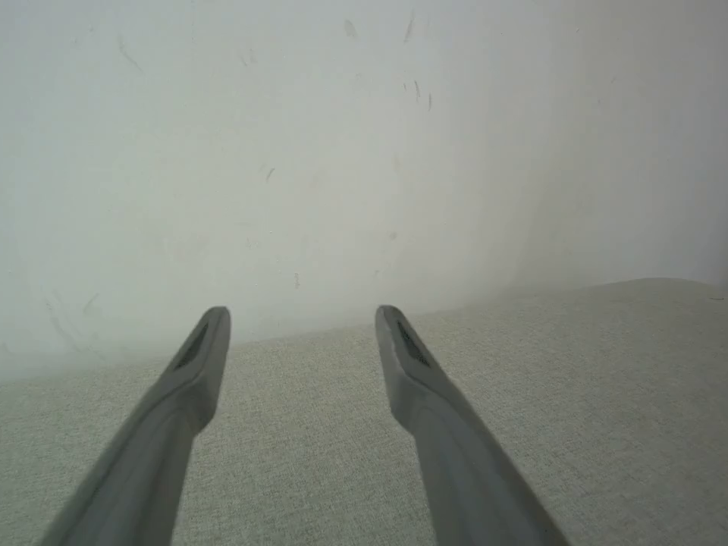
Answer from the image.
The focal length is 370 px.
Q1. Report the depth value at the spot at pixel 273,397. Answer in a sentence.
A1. Seen from the camera, the spot at pixel 273,397 lies at a depth of 9.9 in.

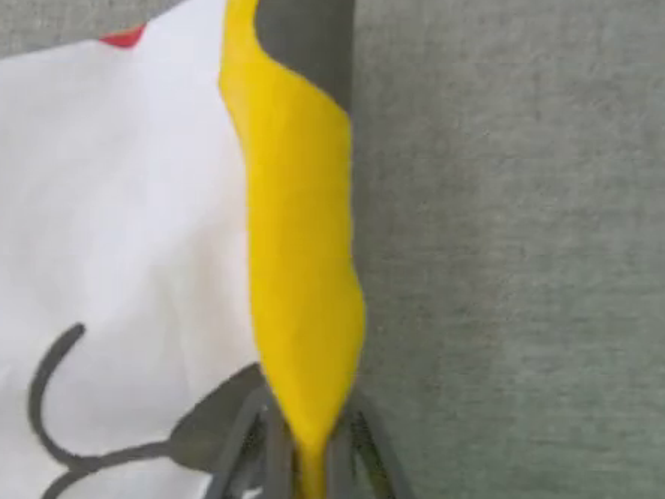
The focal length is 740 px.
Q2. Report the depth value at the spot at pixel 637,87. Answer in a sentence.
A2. Seen from the camera, the spot at pixel 637,87 lies at a depth of 4.9 in.

